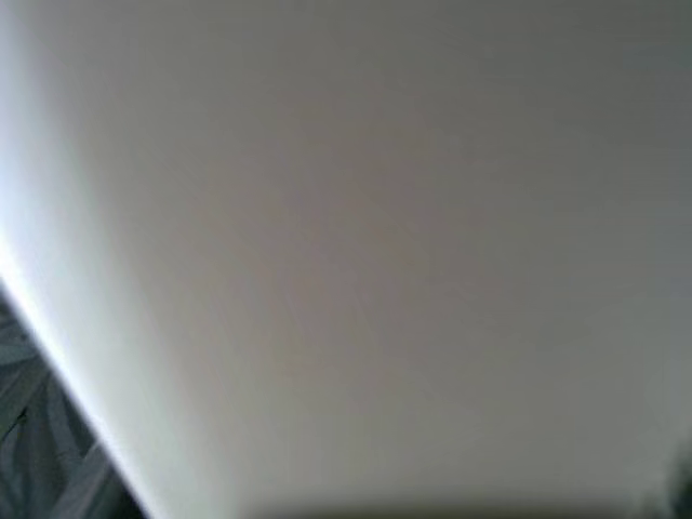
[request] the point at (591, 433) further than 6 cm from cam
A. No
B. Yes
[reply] A.
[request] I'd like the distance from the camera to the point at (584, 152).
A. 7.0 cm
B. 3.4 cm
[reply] B.
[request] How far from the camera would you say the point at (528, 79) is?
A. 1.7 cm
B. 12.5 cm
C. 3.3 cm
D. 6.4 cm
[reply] C.
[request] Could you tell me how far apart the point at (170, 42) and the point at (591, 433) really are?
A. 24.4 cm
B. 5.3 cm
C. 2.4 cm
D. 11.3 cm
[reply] B.
